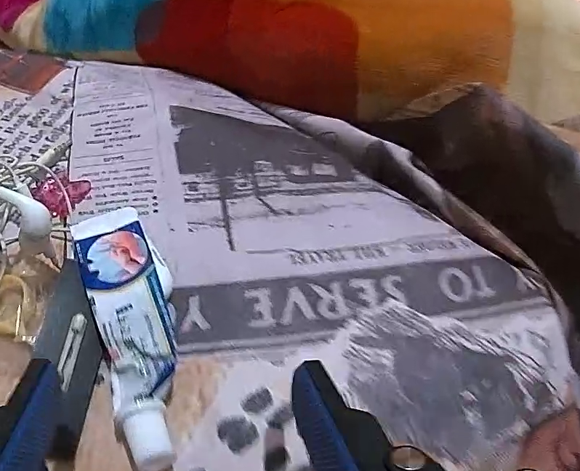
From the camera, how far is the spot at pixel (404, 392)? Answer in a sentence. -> The depth is 155 millimetres.
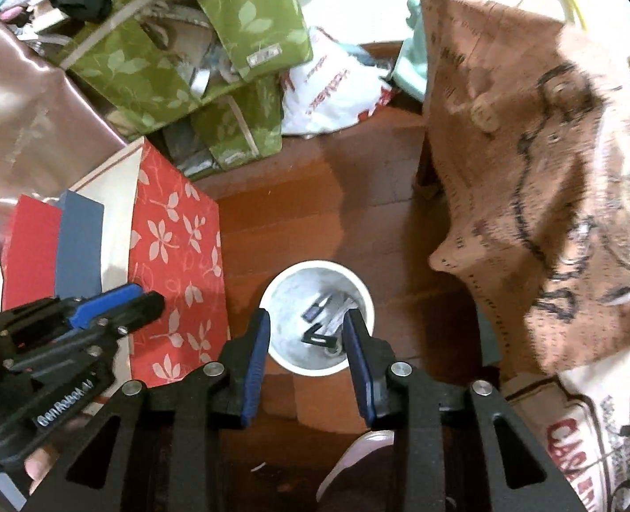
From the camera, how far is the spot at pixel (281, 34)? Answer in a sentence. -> The depth is 336 millimetres.
